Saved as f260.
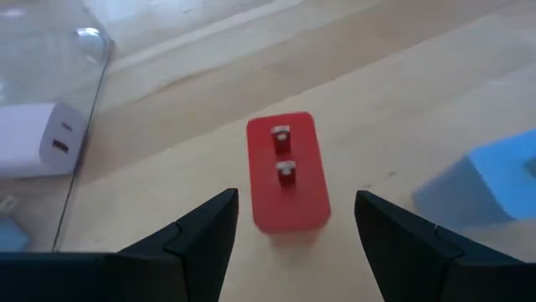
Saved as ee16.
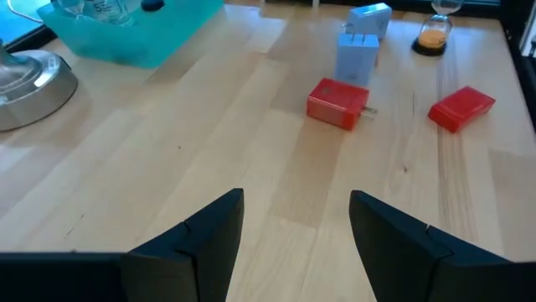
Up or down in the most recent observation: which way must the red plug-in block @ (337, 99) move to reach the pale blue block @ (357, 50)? Up
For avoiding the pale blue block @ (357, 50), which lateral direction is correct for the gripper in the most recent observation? Left
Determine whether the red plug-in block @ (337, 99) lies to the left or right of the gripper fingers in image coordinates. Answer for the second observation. Right
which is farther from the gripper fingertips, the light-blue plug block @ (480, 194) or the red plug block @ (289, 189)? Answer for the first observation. The light-blue plug block
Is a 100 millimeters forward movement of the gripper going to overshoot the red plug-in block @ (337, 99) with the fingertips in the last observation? Nope
